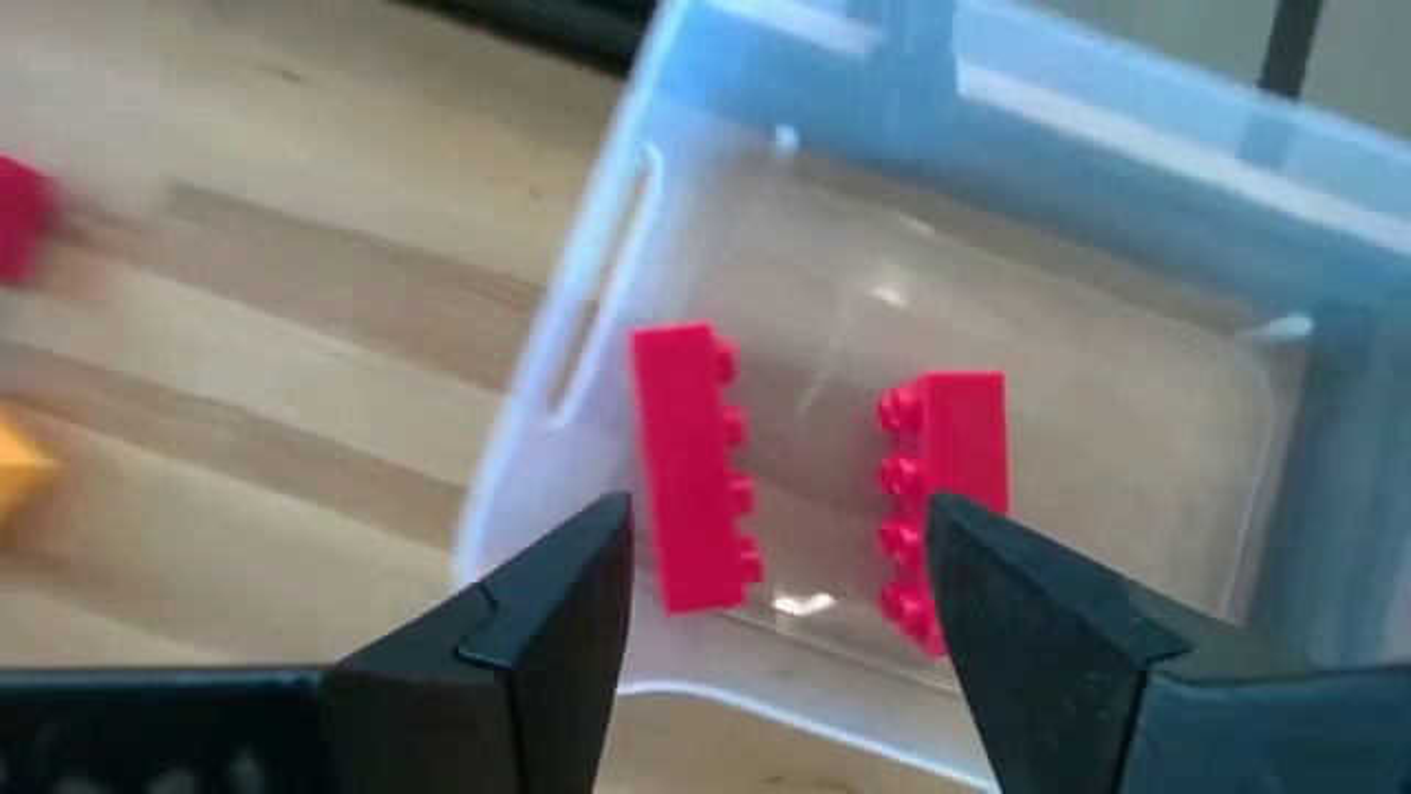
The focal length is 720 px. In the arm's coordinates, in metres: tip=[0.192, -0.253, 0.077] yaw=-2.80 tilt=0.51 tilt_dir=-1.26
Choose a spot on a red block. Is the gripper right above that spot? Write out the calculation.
Red block: at (684, 360)
Where the gripper would land: (753, 516)
Gap right in the image: about -0.018 m
Gap up in the image: about 0.035 m
Image right, in the arm's axes = (cos(yaw), sin(yaw)) = (cos(-2.80), sin(-2.80)) = (-0.942, -0.335)
Image up, in the arm's axes = (-sin(yaw), cos(yaw)) = (0.335, -0.942)
Move = gap right * image right + gap up * image up = -0.018 * (-0.942, -0.335) + 0.035 * (0.335, -0.942) = (0.029, -0.027) m
Goal = tip + move = (0.192, -0.253) + (0.029, -0.027) = (0.221, -0.280) m
Length of the move = sqrt(0.029^2 + (-0.027)^2) = 0.040 m
Lined up (within 0.02 m)? 0.040 >= 0.02, so no
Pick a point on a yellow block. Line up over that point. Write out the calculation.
Yellow block: at (27, 466)
Where the gripper would land: (753, 516)
Gap right in the image: about -0.183 m
Gap up in the image: about 0.011 m
Image right, in the arm's axes = (cos(yaw), sin(yaw)) = (cos(-2.80), sin(-2.80)) = (-0.942, -0.335)
Image up, in the arm's axes = (-sin(yaw), cos(yaw)) = (0.335, -0.942)
Move = gap right * image right + gap up * image up = -0.183 * (-0.942, -0.335) + 0.011 * (0.335, -0.942) = (0.176, 0.051) m
Goal = tip + move = (0.192, -0.253) + (0.176, 0.051) = (0.368, -0.202) m
Length of the move = sqrt(0.176^2 + 0.051^2) = 0.183 m
Lined up before the move (within 0.02 m)? 0.183 >= 0.02, so no
